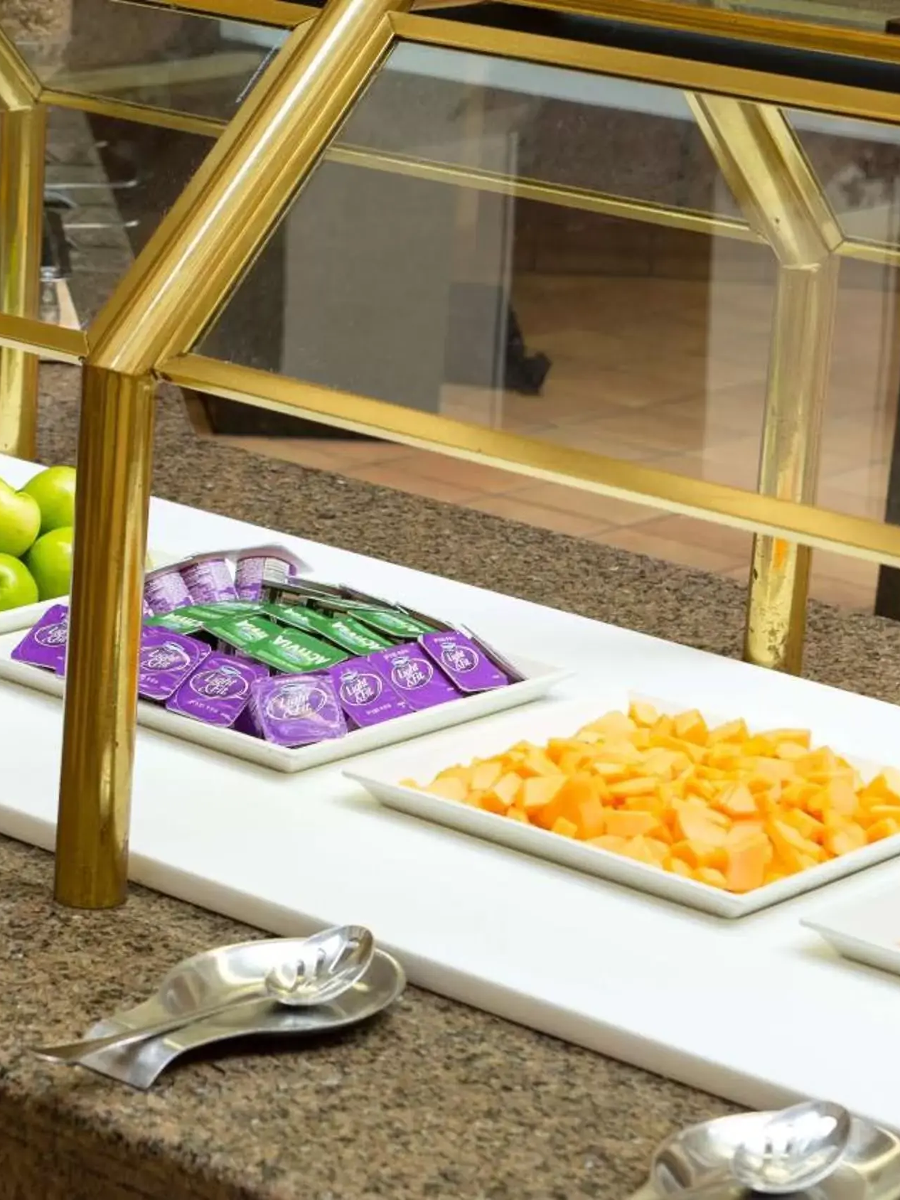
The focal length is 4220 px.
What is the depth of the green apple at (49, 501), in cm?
360.4
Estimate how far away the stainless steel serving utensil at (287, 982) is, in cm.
287.6
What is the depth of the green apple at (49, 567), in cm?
355.0
